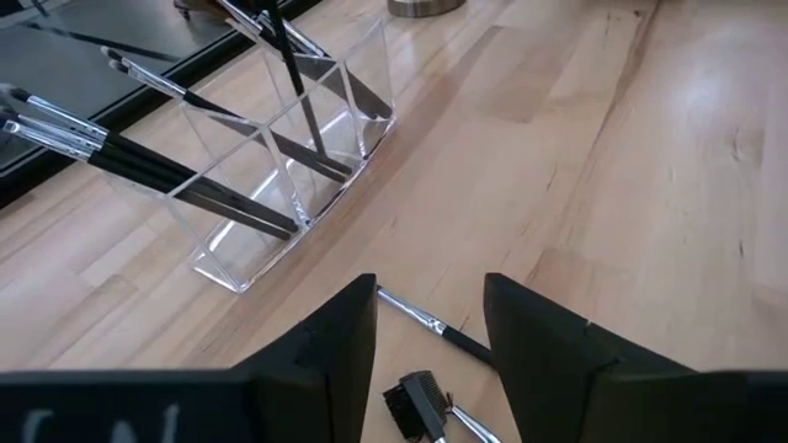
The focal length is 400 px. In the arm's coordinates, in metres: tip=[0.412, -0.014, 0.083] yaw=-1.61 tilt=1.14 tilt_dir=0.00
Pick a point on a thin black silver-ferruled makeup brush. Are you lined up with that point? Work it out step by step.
Thin black silver-ferruled makeup brush: pixel (321, 164)
Spot straight below the gripper: (440, 409)
Error right in the image ~ -0.067 m
Error up in the image ~ 0.153 m
Image right, in the arm's axes = (cos(yaw), sin(yaw)) = (cos(-1.61), sin(-1.61)) = (-0.039, -0.999)
Image up, in the arm's axes = (-sin(yaw), cos(yaw)) = (0.999, -0.039)
Move = error right * image right + error up * image up = -0.067 * (-0.039, -0.999) + 0.153 * (0.999, -0.039) = (0.155, 0.061) m
New position = tip + move = (0.412, -0.014) + (0.155, 0.061) = (0.567, 0.047) m
Length of the move = sqrt(0.155**2 + 0.061**2) = 0.167 m
Lined up (within 0.02 m)? 0.167 >= 0.02, so no
